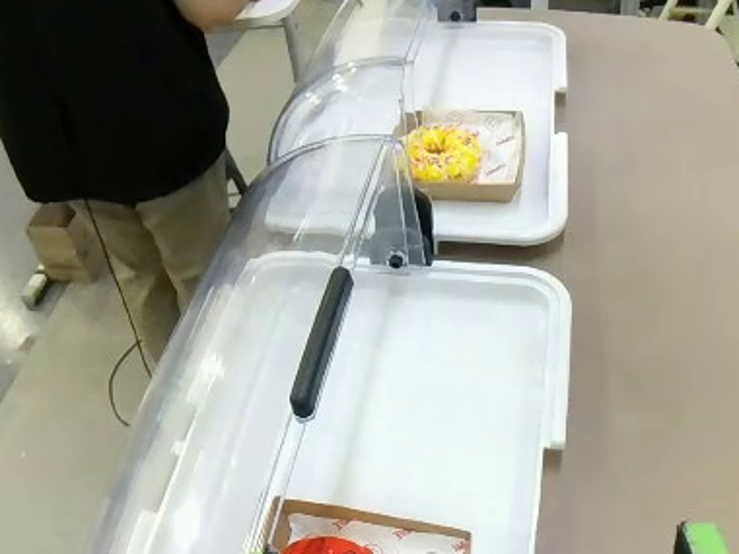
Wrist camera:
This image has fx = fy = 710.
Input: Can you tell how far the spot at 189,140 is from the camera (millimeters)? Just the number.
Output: 891
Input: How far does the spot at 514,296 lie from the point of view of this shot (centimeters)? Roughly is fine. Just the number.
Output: 61
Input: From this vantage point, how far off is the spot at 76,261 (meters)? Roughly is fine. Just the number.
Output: 2.02
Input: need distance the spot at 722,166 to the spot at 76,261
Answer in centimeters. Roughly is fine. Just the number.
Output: 182
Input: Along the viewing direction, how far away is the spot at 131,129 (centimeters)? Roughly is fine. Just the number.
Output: 85
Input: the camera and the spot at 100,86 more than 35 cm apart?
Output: Yes
